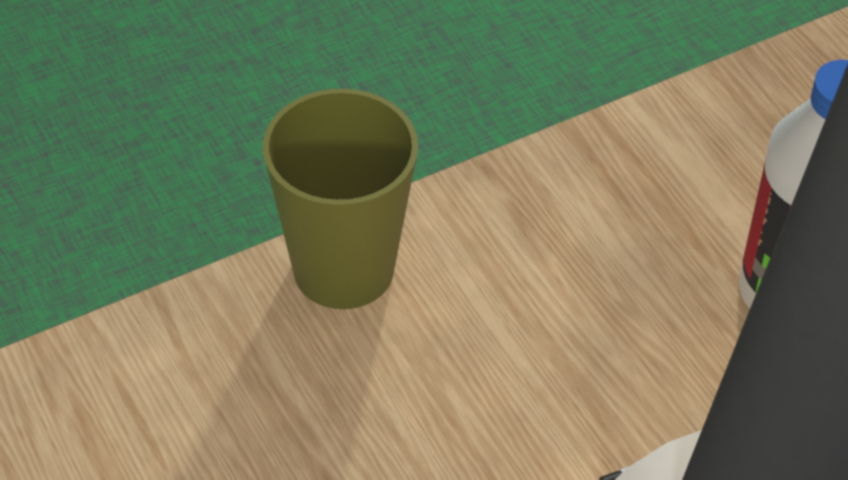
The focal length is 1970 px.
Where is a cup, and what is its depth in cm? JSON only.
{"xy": [341, 165], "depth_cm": 102.3}
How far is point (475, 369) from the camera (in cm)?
100.4
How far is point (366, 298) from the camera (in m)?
1.023
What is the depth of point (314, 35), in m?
2.326
